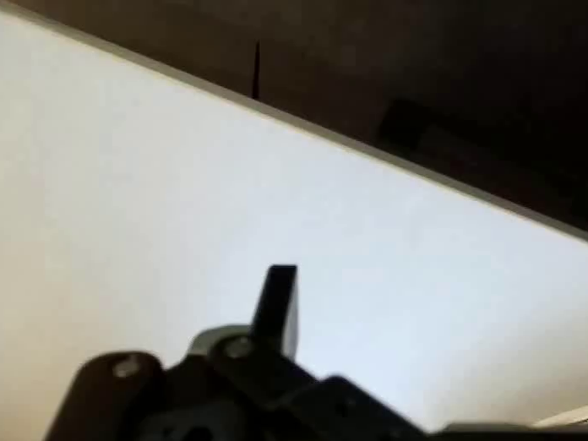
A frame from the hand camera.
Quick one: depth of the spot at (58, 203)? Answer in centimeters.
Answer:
Approximately 35.8 cm.
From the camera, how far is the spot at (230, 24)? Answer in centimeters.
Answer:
Approximately 117.1 cm.
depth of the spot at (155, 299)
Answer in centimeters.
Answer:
Approximately 38.3 cm.
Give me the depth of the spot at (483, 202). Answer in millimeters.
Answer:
Approximately 371 mm.
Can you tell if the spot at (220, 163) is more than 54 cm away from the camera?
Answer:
No.
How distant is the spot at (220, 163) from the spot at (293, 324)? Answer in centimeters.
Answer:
Approximately 21.8 cm.
